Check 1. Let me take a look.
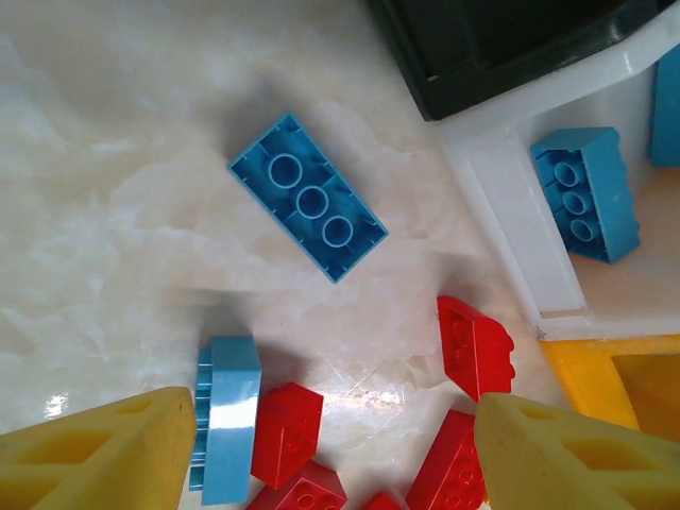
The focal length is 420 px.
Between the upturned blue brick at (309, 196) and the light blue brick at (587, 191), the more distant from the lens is the light blue brick.
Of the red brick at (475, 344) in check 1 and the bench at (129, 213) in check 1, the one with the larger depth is the red brick.
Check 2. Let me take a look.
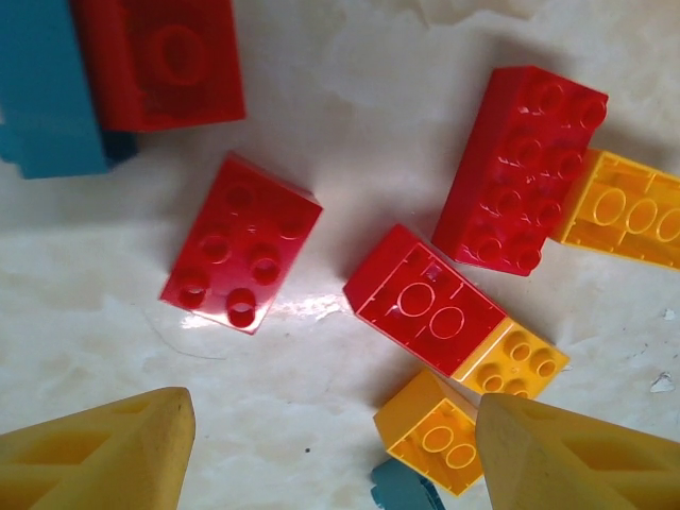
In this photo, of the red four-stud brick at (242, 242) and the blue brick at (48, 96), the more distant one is the red four-stud brick.
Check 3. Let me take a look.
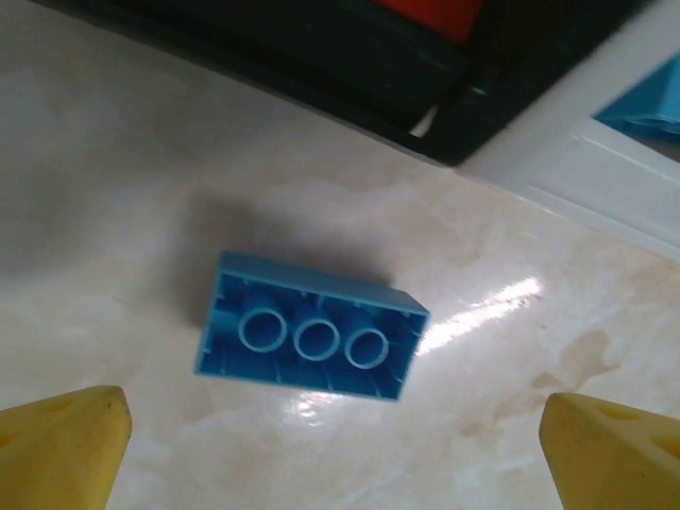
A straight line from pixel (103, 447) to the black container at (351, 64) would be 0.094 metres long.
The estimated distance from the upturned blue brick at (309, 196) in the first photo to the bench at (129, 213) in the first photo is 0.073 metres.
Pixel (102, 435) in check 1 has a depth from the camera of 0.070 metres.
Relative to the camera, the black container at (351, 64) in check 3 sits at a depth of 0.087 metres.
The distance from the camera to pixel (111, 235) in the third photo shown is 0.122 metres.
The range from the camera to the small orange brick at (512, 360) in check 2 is 0.156 metres.
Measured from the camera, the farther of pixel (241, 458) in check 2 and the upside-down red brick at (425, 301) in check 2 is pixel (241, 458) in check 2.
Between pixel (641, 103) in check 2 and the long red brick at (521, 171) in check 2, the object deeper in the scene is pixel (641, 103) in check 2.
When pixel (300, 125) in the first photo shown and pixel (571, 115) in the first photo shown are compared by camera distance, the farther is pixel (571, 115) in the first photo shown.
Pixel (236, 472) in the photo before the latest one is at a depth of 0.179 metres.
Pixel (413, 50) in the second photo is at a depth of 0.131 metres.
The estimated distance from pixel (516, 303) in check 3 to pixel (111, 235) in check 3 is 0.144 metres.
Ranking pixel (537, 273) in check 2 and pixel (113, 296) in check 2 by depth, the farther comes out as pixel (537, 273) in check 2.
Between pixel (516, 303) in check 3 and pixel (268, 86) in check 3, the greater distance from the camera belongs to pixel (516, 303) in check 3.
